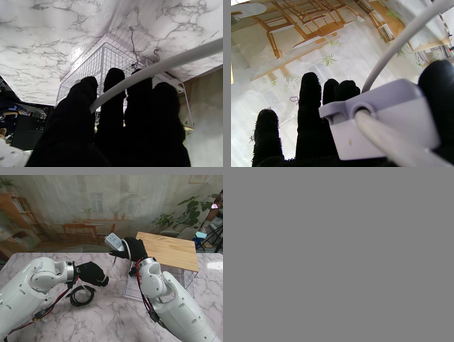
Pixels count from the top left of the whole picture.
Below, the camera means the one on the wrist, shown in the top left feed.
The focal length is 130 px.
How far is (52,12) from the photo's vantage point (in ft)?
0.86

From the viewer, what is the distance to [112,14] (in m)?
0.27

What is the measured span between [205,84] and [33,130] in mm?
1381

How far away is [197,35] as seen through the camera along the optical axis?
31.0 centimetres

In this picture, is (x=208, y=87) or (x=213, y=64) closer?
(x=213, y=64)

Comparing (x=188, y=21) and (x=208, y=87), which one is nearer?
(x=188, y=21)

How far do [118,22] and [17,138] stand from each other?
1209 mm

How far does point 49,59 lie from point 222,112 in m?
0.74

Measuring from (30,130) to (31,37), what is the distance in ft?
3.58

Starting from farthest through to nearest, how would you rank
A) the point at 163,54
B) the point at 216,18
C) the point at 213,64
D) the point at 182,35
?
the point at 213,64 > the point at 163,54 > the point at 182,35 > the point at 216,18

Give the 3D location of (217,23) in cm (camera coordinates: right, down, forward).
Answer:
(22.3, -12.7, 27.9)

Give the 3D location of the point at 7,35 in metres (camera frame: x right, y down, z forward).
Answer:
(-0.266, -0.124, 0.315)

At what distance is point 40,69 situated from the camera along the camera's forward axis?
46.8 cm

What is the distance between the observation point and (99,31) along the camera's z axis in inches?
11.91

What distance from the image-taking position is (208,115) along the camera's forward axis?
61.9 centimetres

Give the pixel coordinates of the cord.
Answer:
(168, 63)

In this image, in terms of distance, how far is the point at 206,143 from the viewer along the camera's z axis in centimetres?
57.4

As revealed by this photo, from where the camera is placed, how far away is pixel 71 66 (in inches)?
17.42
